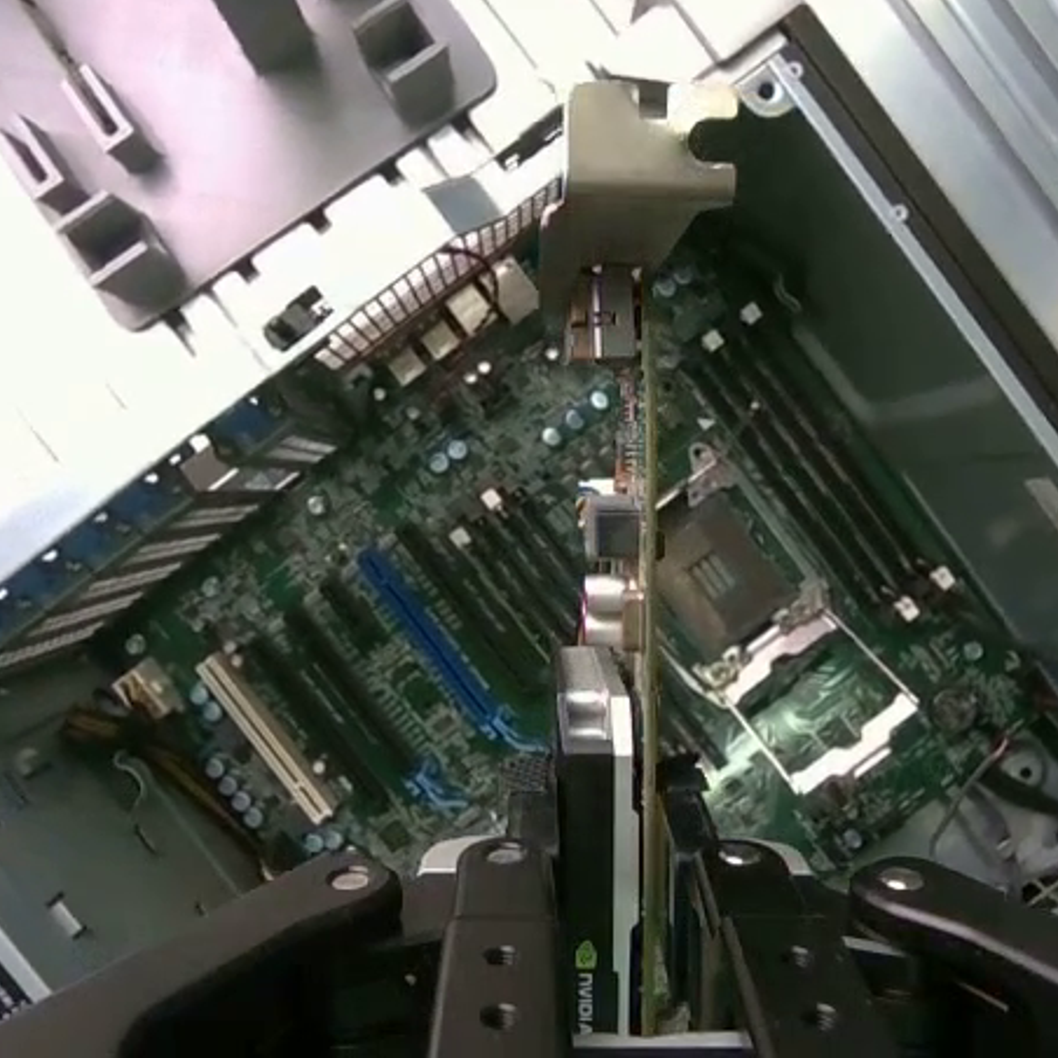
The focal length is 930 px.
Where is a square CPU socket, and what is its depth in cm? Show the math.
Location: (724, 588)
Edge pixels: (670, 515), (754, 633)
Apparent size = √((754 − 670)² + (633 − 515)²) = 145 px
Actual size ≈ 6.4 cm
Distance = focal length × actual size ÷ apparent size = 930 × 6.4 ÷ 145 = 41.0 cm
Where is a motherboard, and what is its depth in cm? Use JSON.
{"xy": [345, 672], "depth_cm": 40.2}
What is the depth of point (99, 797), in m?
0.34
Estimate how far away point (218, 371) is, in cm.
25.3
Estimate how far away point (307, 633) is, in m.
0.40
